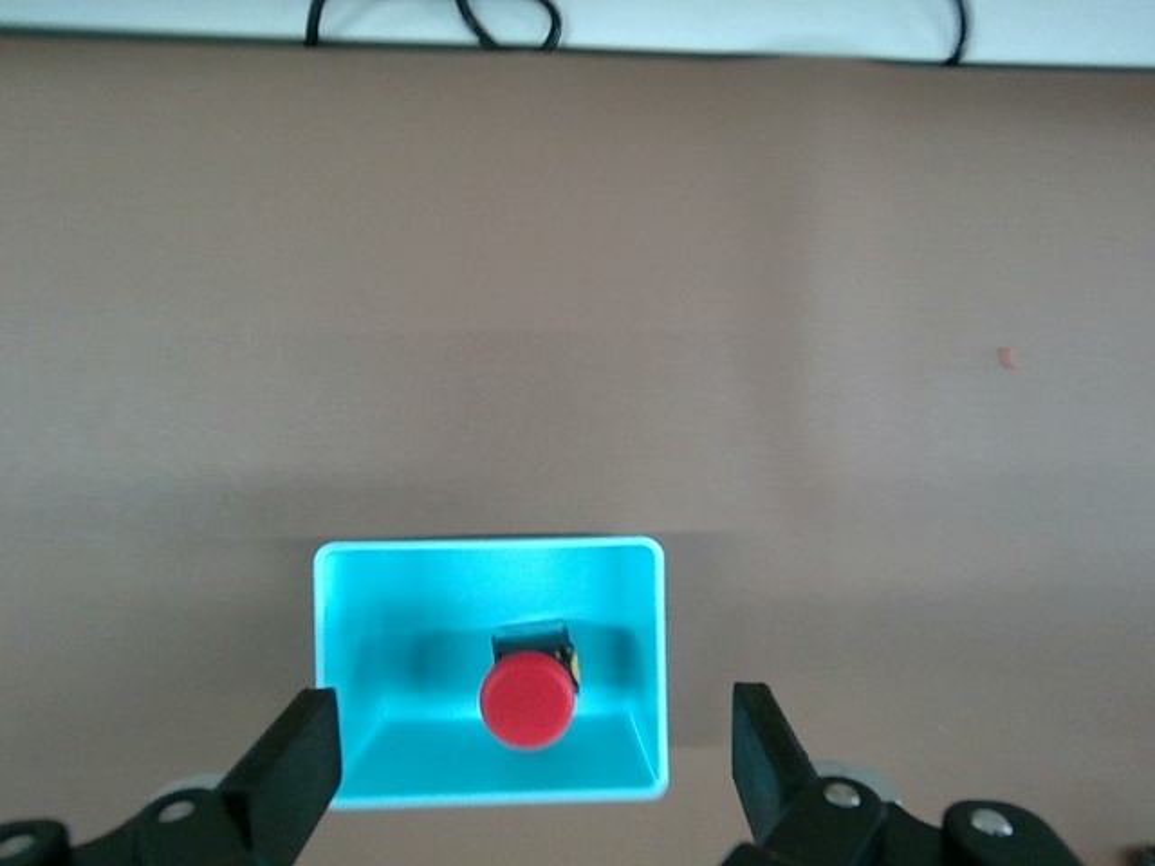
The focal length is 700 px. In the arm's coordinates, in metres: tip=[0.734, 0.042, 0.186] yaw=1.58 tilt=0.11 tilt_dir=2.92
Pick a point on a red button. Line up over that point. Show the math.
Red button: at (526, 700)
Going straight down, the gripper lands at: (555, 569)
Gap right in the picture ≈ -0.010 m
Gap up in the picture ≈ -0.039 m
Picture right, in the arm's axes = (cos(yaw), sin(yaw)) = (cos(1.58), sin(1.58)) = (-0.009, 1.000)
Picture up, in the arm's axes = (-sin(yaw), cos(yaw)) = (-1.000, -0.009)
Move = gap right * picture right + gap up * picture up = -0.010 * (-0.009, 1.000) + (-0.039) * (-1.000, -0.009) = (0.039, -0.010) m
New position = tip + move = (0.734, 0.042) + (0.039, -0.010) = (0.773, 0.032) m
Length of the move = sqrt(0.039^2 + (-0.010)^2) = 0.040 m
Lined up already (within 0.02 m)? 0.040 >= 0.02, so no
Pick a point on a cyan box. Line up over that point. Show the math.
Cyan box: at (361, 623)
Going straight down, the gripper lands at: (555, 569)
Gap right in the picture ≈ -0.092 m
Gap up in the picture ≈ -0.020 m
Picture right, in the arm's axes = (cos(yaw), sin(yaw)) = (cos(1.58), sin(1.58)) = (-0.009, 1.000)
Picture up, in the arm's axes = (-sin(yaw), cos(yaw)) = (-1.000, -0.009)
Move = gap right * picture right + gap up * picture up = -0.092 * (-0.009, 1.000) + (-0.020) * (-1.000, -0.009) = (0.021, -0.092) m
New position = tip + move = (0.734, 0.042) + (0.021, -0.092) = (0.755, -0.050) m
Length of the move = sqrt(0.021^2 + (-0.092)^2) = 0.094 m
Lined up already (within 0.02 m)? 0.094 >= 0.02, so no
